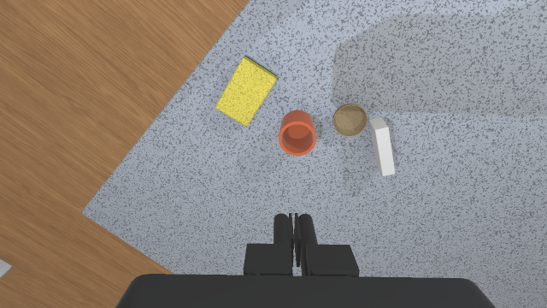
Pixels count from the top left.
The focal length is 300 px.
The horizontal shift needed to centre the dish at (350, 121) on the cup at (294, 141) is 3.3 inches.
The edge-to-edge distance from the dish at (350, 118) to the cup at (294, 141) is 1.2 inches.
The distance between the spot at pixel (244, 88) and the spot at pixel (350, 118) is 7.0 inches.
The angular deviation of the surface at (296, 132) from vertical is 90°.
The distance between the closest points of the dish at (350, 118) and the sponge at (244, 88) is 4.2 inches.
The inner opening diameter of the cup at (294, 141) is 1.9 inches.
